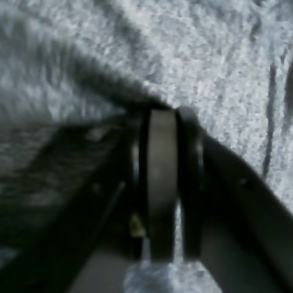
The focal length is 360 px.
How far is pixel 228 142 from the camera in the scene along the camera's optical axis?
0.221 meters

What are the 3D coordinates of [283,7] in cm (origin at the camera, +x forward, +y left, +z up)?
(23.3, -9.2, 9.3)

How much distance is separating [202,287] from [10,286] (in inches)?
6.38

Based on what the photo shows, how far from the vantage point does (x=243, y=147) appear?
0.728ft

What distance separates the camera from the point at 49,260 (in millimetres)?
64

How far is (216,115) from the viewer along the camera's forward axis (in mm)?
218

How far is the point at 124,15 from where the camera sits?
21.1 centimetres

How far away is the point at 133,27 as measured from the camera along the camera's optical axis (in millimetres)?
211

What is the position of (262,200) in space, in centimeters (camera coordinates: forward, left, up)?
(7.5, -2.5, -1.2)

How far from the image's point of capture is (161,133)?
0.099 m

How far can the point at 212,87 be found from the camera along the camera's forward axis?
0.719 ft

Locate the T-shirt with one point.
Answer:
(12, 37)
